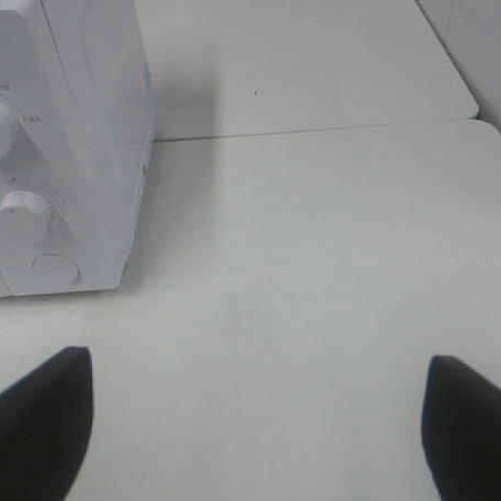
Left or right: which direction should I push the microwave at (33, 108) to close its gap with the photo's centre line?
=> right
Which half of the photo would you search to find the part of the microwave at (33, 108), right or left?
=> left
